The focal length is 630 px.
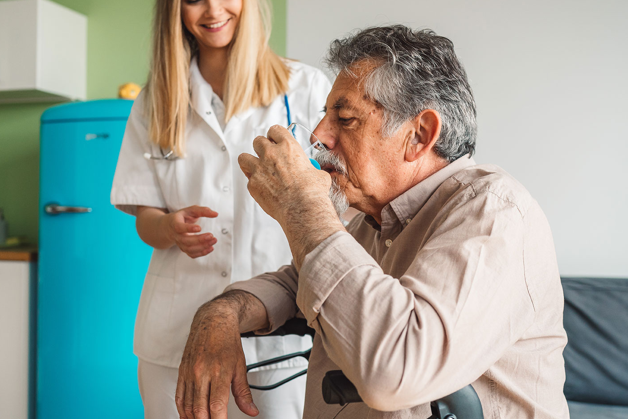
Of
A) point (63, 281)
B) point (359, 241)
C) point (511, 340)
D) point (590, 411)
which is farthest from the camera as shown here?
point (63, 281)

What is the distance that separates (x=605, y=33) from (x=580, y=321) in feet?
4.06

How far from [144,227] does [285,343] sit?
0.42 metres

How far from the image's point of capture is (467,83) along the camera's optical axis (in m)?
1.05

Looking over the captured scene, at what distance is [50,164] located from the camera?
8.95 feet

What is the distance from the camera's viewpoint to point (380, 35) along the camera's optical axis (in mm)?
1043

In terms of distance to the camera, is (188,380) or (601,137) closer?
(188,380)

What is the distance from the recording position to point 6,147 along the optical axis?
340cm

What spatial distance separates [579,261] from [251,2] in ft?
6.45

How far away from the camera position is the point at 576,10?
2.77 meters

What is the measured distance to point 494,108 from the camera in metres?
2.85

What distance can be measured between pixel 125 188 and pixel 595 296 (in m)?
1.86

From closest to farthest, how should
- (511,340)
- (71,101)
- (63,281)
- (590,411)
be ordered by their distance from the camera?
(511,340), (590,411), (63,281), (71,101)

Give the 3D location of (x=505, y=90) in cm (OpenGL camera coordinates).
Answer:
(85, 53, -284)

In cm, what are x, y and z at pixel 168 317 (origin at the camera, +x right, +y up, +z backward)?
(-32, -24, -137)

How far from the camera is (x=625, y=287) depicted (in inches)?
97.8

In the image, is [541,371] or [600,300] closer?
[541,371]

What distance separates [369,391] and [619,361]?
200cm

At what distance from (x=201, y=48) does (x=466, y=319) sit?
105 cm

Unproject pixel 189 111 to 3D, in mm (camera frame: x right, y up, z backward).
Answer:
(-294, 232, -1468)

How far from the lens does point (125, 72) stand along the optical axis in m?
3.25

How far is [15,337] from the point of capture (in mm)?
2785

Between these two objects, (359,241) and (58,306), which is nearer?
(359,241)
